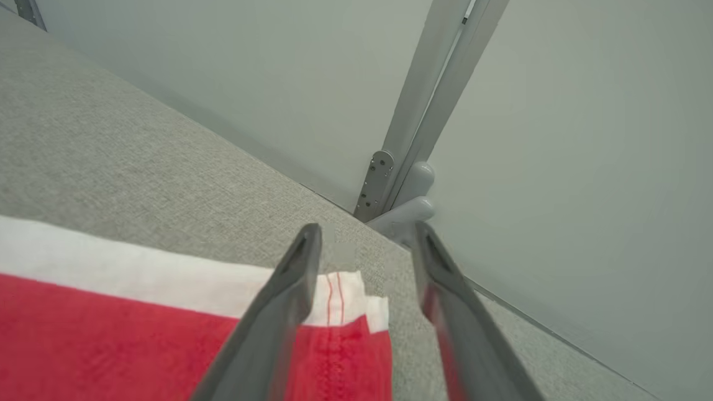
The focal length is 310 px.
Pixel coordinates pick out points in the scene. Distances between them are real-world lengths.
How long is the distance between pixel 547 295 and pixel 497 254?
10.0cm

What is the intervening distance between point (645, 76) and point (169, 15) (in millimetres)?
647

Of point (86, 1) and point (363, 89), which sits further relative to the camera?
point (86, 1)

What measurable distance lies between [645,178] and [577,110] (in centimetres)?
10.8

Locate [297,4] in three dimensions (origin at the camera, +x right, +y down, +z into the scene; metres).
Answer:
(-0.076, -0.252, 0.393)

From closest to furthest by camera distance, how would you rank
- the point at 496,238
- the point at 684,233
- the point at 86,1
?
the point at 684,233 → the point at 496,238 → the point at 86,1

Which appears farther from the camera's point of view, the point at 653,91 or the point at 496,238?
the point at 496,238

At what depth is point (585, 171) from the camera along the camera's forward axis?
356mm

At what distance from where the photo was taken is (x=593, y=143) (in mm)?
337

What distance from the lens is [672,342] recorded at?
0.414 metres

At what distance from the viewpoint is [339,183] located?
0.535 meters

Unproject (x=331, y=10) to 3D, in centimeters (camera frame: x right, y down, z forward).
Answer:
(-3.1, -23.5, 38.1)

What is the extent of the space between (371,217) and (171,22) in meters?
0.469

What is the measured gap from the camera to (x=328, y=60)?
1.372 ft

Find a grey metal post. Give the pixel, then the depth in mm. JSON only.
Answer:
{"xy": [453, 90], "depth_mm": 377}

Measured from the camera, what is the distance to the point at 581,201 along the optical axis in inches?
14.77

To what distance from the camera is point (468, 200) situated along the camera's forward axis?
0.448m

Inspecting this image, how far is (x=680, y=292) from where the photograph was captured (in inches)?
14.74
